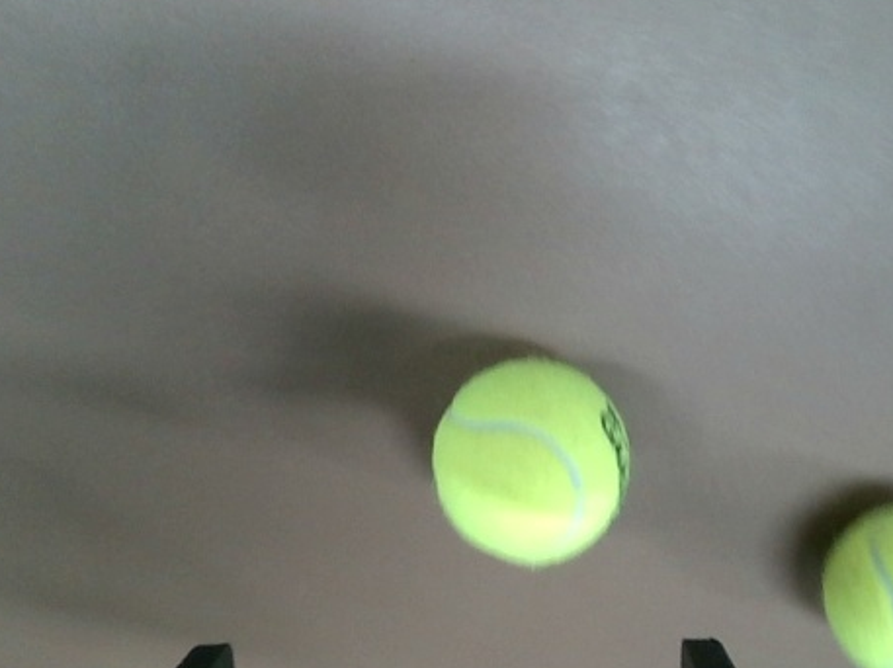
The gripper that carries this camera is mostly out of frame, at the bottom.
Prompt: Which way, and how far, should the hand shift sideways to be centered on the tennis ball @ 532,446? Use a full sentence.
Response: The side-to-side move that centers the gripper on the tennis ball @ 532,446 is 1.9 centimetres to the right.

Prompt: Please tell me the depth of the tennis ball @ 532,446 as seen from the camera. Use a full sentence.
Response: Measured from the camera, the tennis ball @ 532,446 is 23.5 centimetres away.

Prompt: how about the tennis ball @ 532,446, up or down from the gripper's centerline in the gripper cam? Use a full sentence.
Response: To aim directly at the tennis ball @ 532,446, the end effector must shift, in its own camera frame, up.

